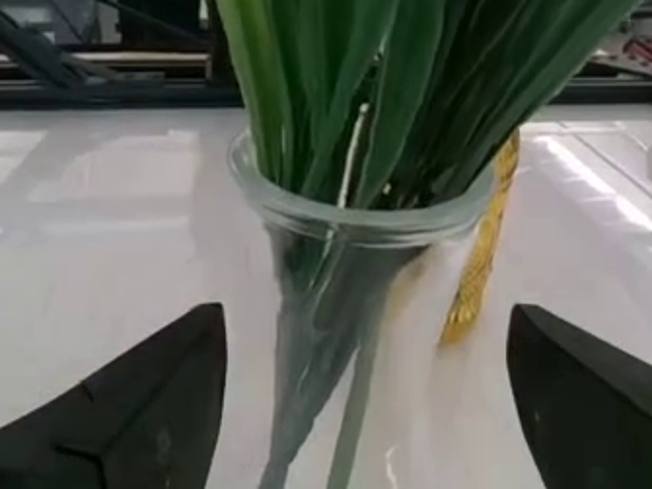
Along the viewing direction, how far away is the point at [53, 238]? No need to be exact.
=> Around 34 centimeters.
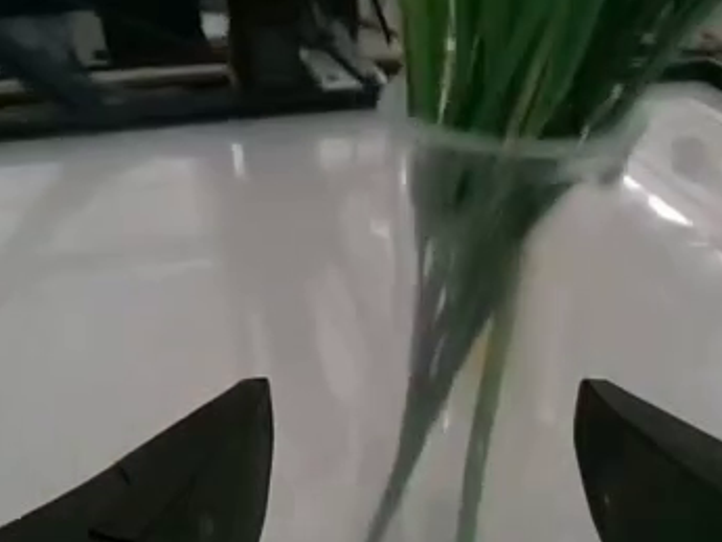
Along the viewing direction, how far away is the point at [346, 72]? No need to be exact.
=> Around 53 centimeters.
